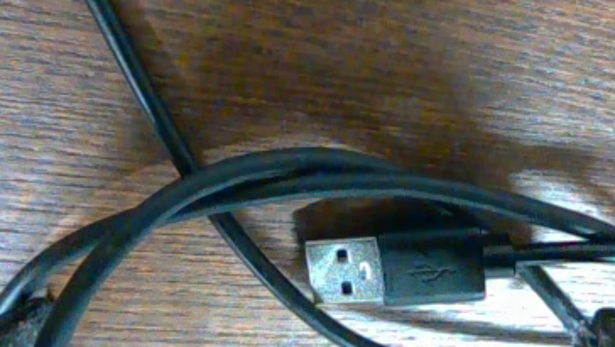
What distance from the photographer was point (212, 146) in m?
0.092

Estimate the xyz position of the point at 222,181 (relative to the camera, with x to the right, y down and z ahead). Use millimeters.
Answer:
(-13, 1, 87)

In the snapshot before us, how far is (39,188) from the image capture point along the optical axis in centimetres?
9.2

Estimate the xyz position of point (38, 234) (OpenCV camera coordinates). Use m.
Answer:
(-0.045, 0.010, 0.095)

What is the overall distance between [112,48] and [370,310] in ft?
0.214

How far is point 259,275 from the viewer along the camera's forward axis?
99 mm

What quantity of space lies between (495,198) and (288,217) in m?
0.036

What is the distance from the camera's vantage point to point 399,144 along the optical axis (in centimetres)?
9.4

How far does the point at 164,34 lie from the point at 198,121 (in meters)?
0.015

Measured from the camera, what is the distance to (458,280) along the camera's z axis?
0.313ft

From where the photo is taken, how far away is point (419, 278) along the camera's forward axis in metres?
0.096

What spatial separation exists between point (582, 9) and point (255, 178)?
61 mm

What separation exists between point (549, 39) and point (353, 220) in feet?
0.150

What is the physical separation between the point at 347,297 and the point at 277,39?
46 mm

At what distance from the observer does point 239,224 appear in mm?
97

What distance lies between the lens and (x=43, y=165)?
3.58 inches

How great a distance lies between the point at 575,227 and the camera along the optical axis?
3.78 inches

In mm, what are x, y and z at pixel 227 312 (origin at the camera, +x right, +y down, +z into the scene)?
(-15, 25, 104)
